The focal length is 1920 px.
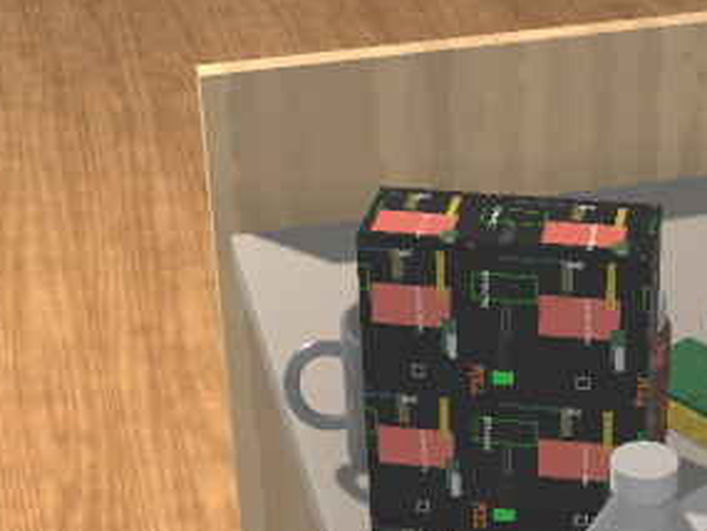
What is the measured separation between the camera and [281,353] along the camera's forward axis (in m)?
1.306

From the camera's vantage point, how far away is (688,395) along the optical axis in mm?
1181

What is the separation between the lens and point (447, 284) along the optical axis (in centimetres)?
100.3

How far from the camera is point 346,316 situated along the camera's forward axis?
1.163 m
